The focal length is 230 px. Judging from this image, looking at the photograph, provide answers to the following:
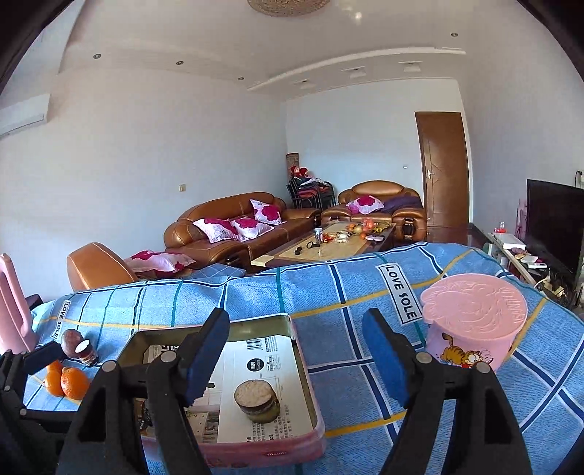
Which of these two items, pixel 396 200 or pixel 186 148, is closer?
pixel 186 148

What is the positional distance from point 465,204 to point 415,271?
4.134 m

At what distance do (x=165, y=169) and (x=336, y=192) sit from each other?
3026 mm

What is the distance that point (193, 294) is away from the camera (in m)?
0.297

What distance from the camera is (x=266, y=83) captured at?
3.080m

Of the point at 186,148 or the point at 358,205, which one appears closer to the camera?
the point at 186,148

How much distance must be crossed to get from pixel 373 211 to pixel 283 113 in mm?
2908

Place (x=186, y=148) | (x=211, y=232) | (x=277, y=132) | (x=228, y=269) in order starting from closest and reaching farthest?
1. (x=228, y=269)
2. (x=211, y=232)
3. (x=186, y=148)
4. (x=277, y=132)

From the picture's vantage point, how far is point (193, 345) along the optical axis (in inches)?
3.31

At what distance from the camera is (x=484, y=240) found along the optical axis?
2505mm

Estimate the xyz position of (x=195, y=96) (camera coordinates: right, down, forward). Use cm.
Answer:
(-140.1, -218.1, 237.3)

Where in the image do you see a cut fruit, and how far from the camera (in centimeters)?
(257, 400), 14.8 centimeters

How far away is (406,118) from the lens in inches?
123.53

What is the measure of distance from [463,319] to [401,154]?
4123mm

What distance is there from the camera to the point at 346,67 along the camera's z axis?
8.652 feet

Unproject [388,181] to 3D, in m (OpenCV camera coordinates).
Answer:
(1.608, -1.202, 3.474)

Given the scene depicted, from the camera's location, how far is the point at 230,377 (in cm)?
20.6

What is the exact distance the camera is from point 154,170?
2098 mm
